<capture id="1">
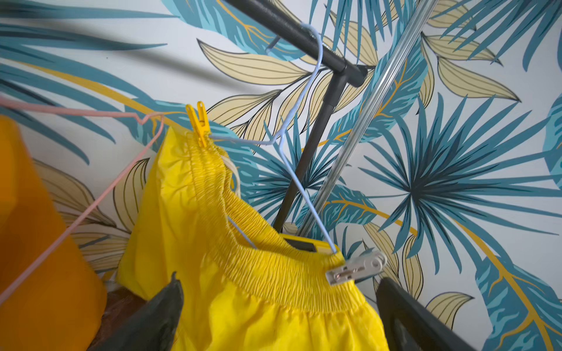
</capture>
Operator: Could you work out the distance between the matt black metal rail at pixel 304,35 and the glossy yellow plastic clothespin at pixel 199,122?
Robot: 16.6 cm
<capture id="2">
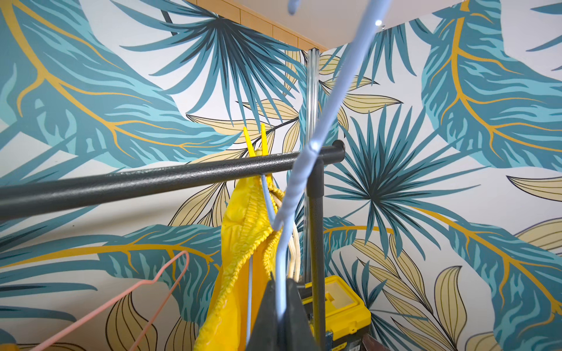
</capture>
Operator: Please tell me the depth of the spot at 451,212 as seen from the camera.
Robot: 51.7 cm
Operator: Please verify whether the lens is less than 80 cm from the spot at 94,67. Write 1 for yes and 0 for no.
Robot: 1
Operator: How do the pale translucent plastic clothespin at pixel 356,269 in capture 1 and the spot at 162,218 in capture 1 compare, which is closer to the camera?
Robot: The pale translucent plastic clothespin at pixel 356,269 in capture 1
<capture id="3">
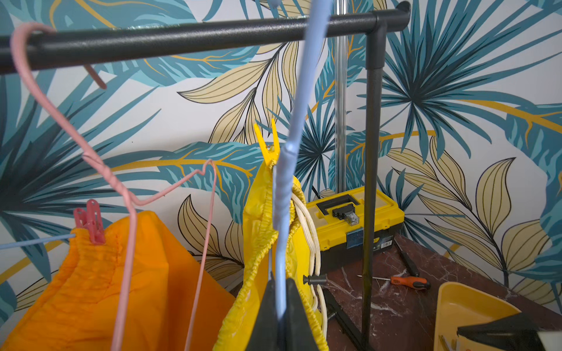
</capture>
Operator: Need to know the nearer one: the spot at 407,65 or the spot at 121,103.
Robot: The spot at 121,103
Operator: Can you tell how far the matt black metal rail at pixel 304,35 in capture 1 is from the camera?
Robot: 16.4 cm
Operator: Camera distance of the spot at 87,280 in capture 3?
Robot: 19.2 cm
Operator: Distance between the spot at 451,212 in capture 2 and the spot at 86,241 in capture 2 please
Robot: 83.7 cm
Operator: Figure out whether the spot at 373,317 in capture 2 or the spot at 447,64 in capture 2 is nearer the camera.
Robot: The spot at 447,64 in capture 2
